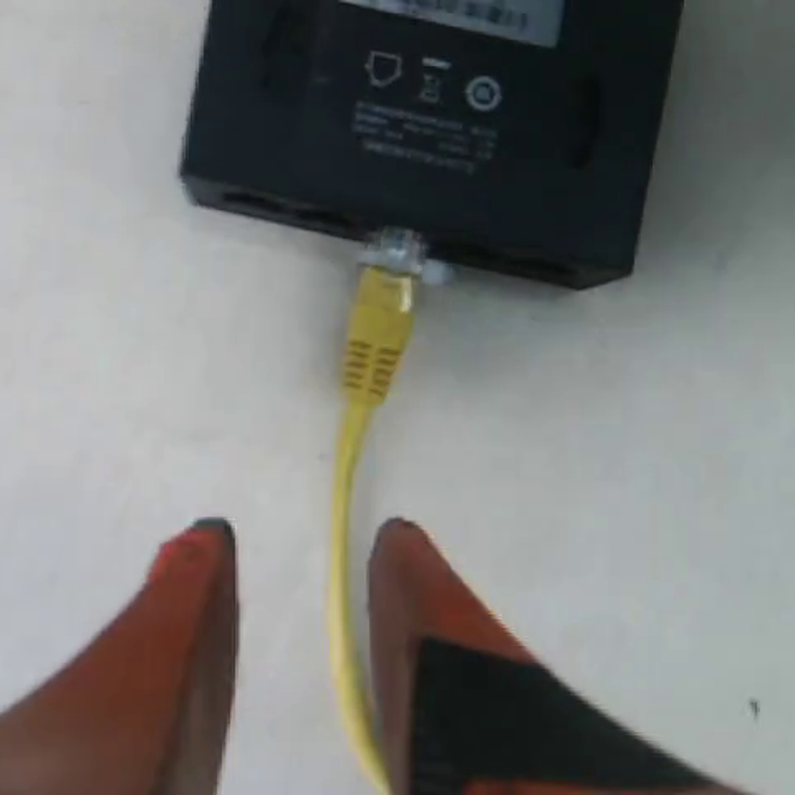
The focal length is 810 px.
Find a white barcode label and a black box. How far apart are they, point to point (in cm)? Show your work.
White barcode label: at (532, 28), depth ≈ 14.8 cm
Black box: at (486, 125), depth ≈ 14.7 cm
Offset in the image plane ≈ 1.9 cm
Depth offset = 14.8 − 14.7 = 0.1 cm
Straight-line distance = √(offset in the image plane² + depth offset²) = √(1.9² + 0.1²) = 1.9 cm
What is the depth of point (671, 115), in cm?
17.6
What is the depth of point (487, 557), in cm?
17.2
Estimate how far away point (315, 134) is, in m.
0.15
